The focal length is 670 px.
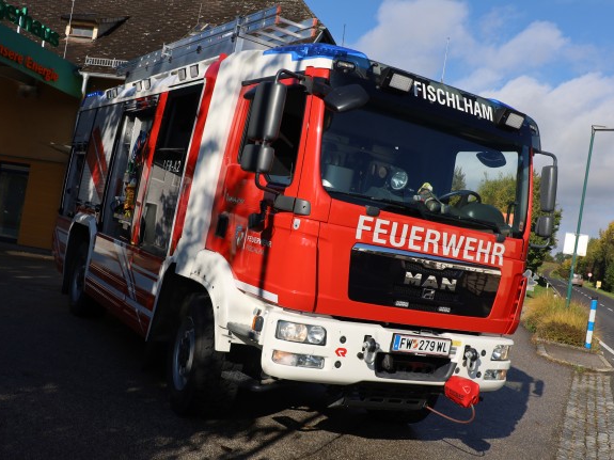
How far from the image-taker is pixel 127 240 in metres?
6.86

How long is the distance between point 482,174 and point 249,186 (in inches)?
75.1

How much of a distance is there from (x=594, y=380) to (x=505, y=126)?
7.23 meters

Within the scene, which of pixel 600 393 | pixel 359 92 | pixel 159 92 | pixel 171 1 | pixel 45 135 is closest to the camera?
pixel 359 92

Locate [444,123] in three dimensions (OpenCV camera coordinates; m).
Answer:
(1.06, -0.82, 5.16)

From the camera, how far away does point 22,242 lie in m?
19.5

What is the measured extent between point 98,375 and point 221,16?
55.4 feet

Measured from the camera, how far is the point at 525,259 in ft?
18.2

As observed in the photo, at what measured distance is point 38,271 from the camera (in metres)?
14.2

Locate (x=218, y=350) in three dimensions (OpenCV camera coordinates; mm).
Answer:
(-638, 869, 4828)

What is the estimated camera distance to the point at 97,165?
27.6 feet

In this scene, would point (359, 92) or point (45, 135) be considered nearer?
point (359, 92)

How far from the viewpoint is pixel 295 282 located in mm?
4386

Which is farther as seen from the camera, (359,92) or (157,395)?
(157,395)

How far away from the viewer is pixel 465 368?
16.6 ft

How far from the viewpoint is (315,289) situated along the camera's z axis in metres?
4.44

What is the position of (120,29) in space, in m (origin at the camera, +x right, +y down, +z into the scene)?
(-6.02, -6.47, 21.58)

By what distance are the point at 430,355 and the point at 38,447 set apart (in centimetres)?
271

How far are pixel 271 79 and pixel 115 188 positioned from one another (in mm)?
3299

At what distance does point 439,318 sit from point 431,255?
0.50 m

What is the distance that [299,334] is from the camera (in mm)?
4351

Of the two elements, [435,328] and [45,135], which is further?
[45,135]

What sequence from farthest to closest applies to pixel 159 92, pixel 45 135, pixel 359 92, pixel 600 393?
pixel 45 135 > pixel 600 393 > pixel 159 92 > pixel 359 92
